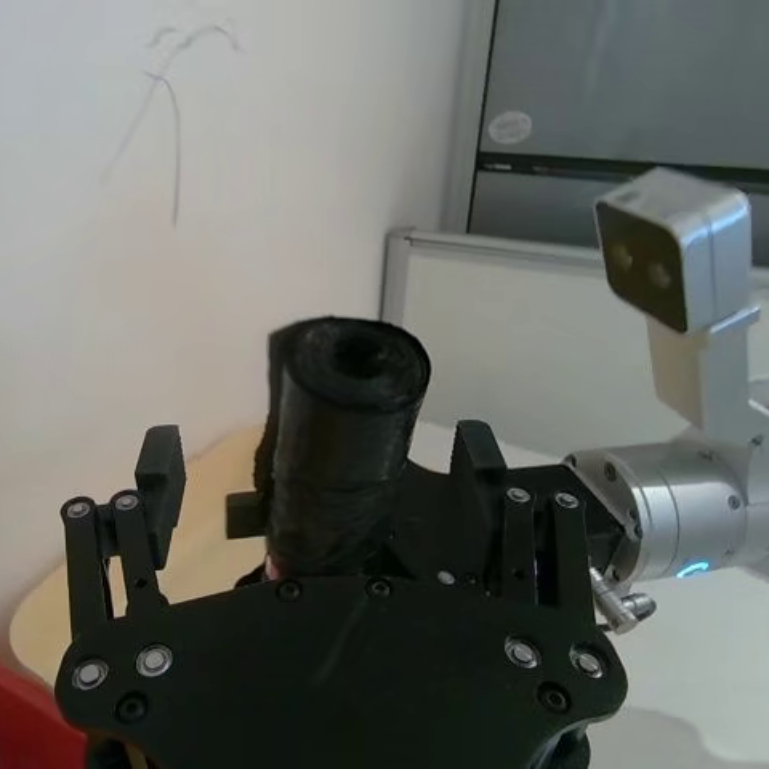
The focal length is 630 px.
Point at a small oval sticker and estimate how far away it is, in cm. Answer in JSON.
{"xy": [511, 127], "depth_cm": 92.5}
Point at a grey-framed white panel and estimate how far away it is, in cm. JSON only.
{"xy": [516, 343], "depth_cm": 84.4}
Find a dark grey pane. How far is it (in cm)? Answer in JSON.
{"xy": [652, 88], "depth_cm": 83.4}
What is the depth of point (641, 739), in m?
0.46
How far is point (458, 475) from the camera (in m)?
0.17
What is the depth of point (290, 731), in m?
0.10
